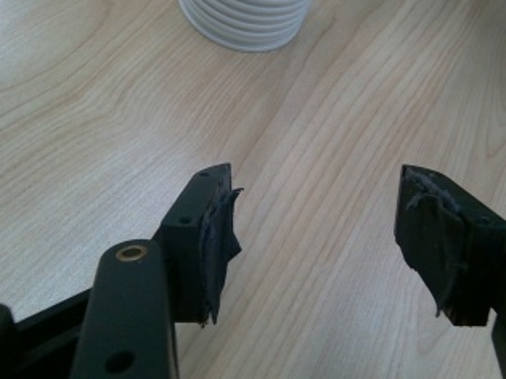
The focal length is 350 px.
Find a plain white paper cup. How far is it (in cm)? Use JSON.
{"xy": [251, 21], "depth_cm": 17.1}
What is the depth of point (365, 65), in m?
0.212
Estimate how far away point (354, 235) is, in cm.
16.8
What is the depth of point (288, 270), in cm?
15.3
